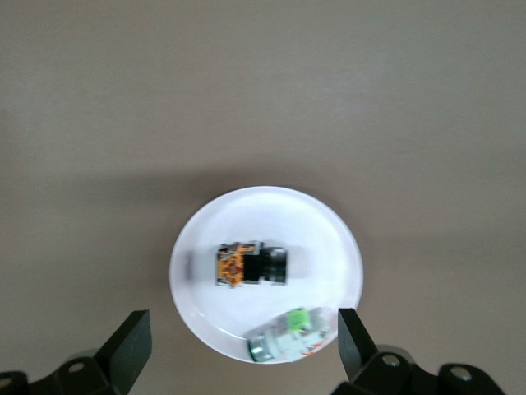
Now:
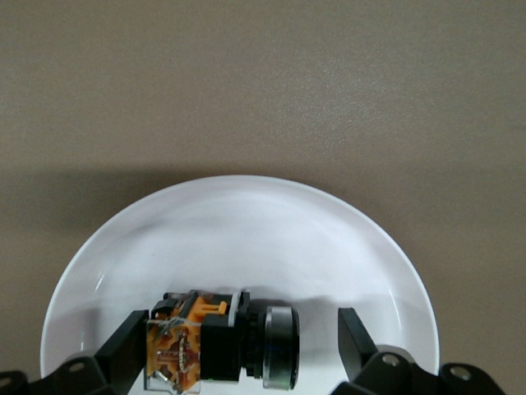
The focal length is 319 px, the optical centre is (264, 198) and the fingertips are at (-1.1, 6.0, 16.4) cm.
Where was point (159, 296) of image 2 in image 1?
[220, 244]
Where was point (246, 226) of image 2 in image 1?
[262, 210]
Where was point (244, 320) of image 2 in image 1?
[262, 253]
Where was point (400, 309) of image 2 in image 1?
[343, 249]
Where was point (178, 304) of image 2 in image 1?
[231, 247]
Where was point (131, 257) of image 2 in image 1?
[207, 226]
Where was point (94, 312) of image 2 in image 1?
[190, 252]
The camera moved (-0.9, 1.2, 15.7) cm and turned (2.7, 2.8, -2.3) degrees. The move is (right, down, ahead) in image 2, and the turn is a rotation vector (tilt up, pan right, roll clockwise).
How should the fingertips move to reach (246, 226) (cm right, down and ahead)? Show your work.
Match in image 1: (262, 210)
Lens distortion: small
With the camera's turn undone = (262, 210) rotated by (-2.7, -2.8, 2.3) degrees = (246, 225)
Disparity in y = 225 − 226 = -1 px, too small to triangulate
Estimated depth ≈ 15.1 cm
Right of the camera = (x − centre x) × depth ÷ focal length = (246 − 264) × 15.1 ÷ 319 = -0.9 cm
Down from the camera = (y − centre y) × depth ÷ focal length = (226 − 198) × 15.1 ÷ 319 = 1.3 cm
Offset = (right, down, depth) − fingertips = (-0.9, 1.3, 15.1) − (-1.1, 6.0, 16.4) = (0.2, -4.7, -1.3) cm
Between the fingers? no
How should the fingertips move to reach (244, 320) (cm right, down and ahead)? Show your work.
Match in image 1: (262, 253)
Lens distortion: small
With the camera's turn undone = (262, 253) rotated by (-2.7, -2.8, 2.3) degrees = (244, 268)
Disparity in y = 268 − 320 = -52 px
Pixels from centre = 268 − 198 = 70 px
Depth = (focal length × move down − pixels from centre × move ahead) ÷ disparity = (319 × 1.2 − 70 × 15.7) ÷ (-52) = (382.8 − 1099) ÷ (-52) = -716.2 ÷ (-52) = 13.8 cm
Right of the camera = (x − centre x) × depth ÷ focal length = (244 − 264) × 13.8 ÷ 319 = -0.9 cm
Down from the camera = (y − centre y) × depth ÷ focal length = (320 − 198) × 13.8 ÷ 319 = 5.3 cm
Offset = (right, down, depth) − fingertips = (-0.9, 5.3, 13.8) − (-1.1, 6.0, 16.4) = (0.2, -0.7, -2.6) cm
Between the fingers? yes
